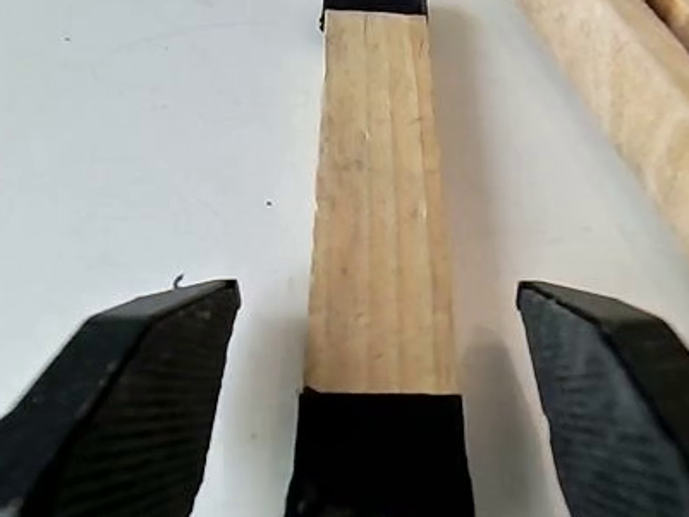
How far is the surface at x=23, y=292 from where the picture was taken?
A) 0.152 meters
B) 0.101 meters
B
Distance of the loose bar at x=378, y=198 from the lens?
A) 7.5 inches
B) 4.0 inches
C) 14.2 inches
B
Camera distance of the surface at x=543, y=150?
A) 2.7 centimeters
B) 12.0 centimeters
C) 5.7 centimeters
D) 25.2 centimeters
B
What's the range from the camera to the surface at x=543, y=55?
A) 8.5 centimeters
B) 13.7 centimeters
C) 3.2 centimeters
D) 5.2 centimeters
B
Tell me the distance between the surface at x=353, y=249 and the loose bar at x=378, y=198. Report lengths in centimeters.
1.3 centimeters
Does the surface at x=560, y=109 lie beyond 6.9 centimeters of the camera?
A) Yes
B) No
A
